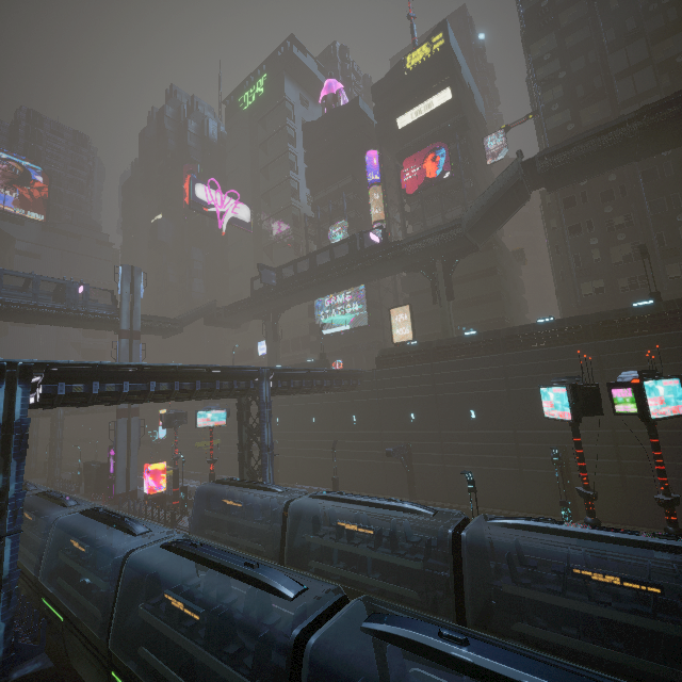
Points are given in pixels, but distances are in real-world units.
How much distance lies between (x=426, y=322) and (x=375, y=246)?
12.3 meters

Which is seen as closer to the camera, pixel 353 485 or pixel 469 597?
pixel 469 597

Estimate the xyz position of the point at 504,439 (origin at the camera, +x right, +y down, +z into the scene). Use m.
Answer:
(12.75, 7.68, 26.58)

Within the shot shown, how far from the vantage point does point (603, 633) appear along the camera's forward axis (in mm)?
10336

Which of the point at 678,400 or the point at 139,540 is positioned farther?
the point at 139,540

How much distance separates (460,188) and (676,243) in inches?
875

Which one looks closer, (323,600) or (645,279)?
(323,600)

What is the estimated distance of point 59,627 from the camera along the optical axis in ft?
46.0

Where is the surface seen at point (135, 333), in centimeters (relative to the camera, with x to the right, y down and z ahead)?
(-2438, -95, 4053)

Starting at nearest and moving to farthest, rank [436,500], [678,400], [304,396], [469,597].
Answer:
[469,597]
[678,400]
[436,500]
[304,396]

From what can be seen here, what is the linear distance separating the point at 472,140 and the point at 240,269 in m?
51.3

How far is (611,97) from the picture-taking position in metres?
33.6

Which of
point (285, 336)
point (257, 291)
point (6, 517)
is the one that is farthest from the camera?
point (285, 336)

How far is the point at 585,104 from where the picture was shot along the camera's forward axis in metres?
34.8

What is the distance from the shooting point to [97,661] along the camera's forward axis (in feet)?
37.6

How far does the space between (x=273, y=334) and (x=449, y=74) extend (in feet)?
138

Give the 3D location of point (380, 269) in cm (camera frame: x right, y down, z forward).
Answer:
(444, -799, 3788)

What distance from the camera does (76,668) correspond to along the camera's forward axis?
1312cm

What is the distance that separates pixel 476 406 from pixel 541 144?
3180 cm

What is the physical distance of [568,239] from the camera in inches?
1319

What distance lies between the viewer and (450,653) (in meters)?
5.69

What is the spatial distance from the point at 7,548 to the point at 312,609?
12.5 metres

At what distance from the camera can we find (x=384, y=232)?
117 ft
